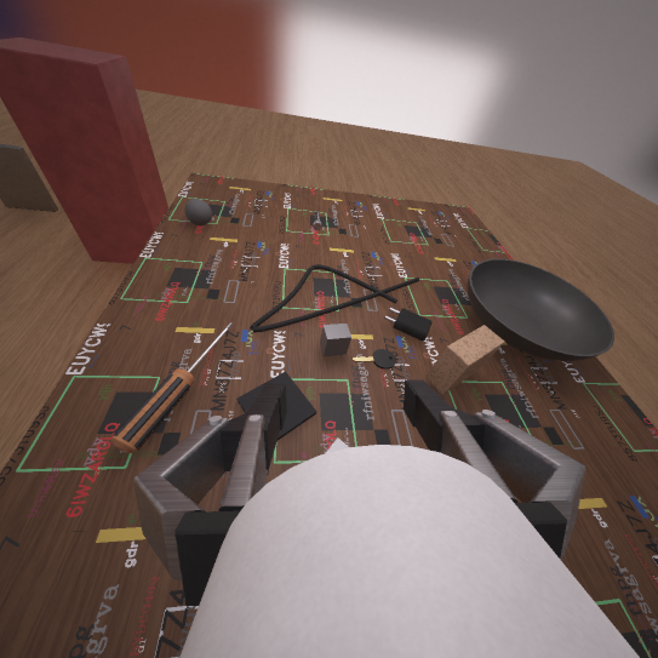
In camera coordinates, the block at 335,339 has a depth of 30.8 centimeters.
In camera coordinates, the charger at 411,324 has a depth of 36.0 centimeters.
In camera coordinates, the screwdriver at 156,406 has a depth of 24.1 centimeters.
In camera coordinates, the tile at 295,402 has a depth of 27.8 centimeters.
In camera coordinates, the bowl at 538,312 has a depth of 43.5 centimeters.
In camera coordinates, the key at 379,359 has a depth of 33.3 centimeters.
